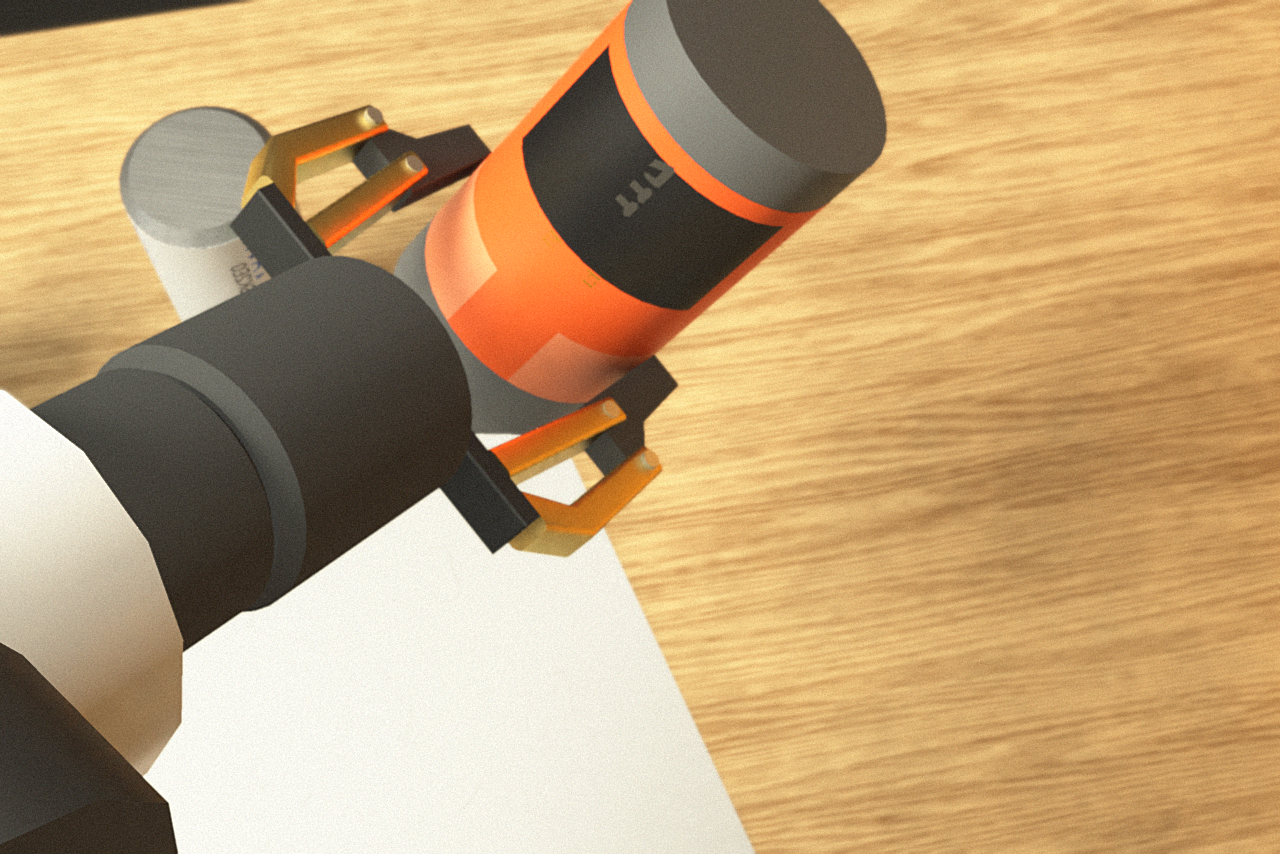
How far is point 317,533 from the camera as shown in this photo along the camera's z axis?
34.1 cm

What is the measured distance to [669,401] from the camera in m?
0.696

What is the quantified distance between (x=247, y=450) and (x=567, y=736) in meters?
0.333

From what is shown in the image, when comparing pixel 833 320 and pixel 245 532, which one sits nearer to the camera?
pixel 245 532

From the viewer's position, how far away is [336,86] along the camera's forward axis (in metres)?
0.750

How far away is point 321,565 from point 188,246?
0.249 metres

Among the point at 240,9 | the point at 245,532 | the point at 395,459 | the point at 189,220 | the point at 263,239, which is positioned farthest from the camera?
the point at 240,9

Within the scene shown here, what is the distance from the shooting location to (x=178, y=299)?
0.617 m

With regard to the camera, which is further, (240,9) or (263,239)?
(240,9)

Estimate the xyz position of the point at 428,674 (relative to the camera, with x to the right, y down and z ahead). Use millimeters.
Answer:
(-77, 90, 652)

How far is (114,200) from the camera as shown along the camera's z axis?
0.728 m

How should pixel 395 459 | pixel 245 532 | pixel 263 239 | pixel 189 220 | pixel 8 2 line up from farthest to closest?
pixel 8 2, pixel 189 220, pixel 263 239, pixel 395 459, pixel 245 532

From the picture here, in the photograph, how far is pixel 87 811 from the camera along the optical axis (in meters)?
0.238

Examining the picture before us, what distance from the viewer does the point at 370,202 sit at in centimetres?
40.9

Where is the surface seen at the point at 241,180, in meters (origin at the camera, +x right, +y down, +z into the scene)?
(-0.128, -0.079, 0.577)

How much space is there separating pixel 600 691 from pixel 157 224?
0.226m

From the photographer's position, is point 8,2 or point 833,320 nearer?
point 833,320

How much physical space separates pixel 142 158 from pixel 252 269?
0.049 m

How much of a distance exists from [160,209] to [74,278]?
15.9cm

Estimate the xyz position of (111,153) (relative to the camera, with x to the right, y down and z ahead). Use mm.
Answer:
(-216, -112, 736)

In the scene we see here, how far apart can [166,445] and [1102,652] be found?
43.2 cm

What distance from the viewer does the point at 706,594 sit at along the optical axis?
26.20 inches

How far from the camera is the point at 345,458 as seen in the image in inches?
13.54
